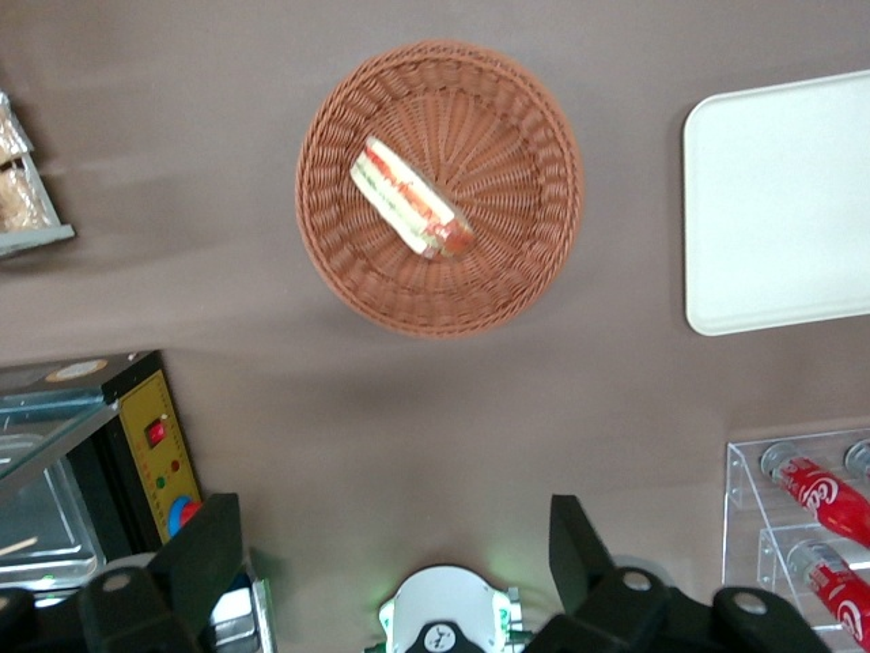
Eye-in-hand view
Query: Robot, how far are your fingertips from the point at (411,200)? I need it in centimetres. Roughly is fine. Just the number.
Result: 37
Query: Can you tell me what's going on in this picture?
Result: A robot's wrist camera looks over a grayish surface with a wrapped food item in a basket, a white tray, a black and yellow appliance, red bottles in a clear rack, and packaged items on a small stand at the left.
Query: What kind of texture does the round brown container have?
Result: It has a woven, wicker-like texture with strands radiating out from the center.
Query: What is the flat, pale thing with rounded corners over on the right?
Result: A white tray
